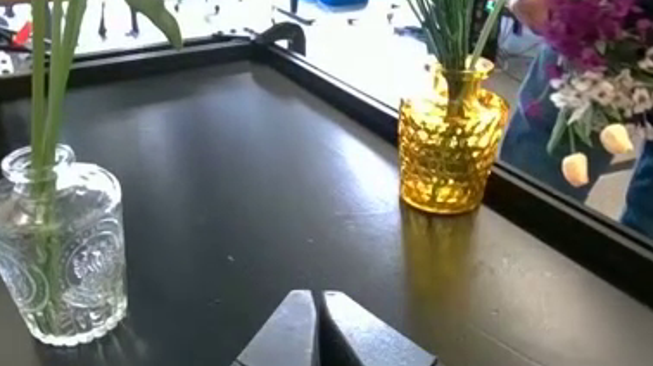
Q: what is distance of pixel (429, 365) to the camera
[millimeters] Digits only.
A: 74
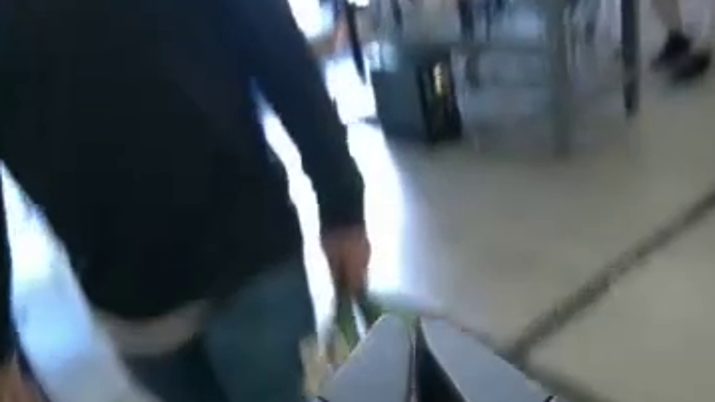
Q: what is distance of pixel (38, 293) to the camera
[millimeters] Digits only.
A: 3032
